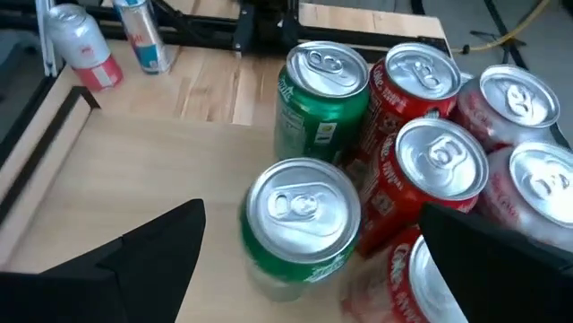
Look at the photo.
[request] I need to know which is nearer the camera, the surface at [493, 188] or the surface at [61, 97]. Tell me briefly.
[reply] The surface at [493, 188] is nearer.
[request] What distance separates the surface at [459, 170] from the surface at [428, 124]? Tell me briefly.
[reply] They're about 0.033 m apart.
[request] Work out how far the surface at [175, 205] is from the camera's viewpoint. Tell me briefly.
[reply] Its depth is about 0.263 m.
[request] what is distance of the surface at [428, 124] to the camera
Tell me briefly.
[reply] Somewhere near 0.175 m.
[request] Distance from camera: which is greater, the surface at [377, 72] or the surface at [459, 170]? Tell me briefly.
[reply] I think the surface at [377, 72].
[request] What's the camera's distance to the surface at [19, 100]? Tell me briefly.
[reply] Roughly 1.457 m from the viewpoint.
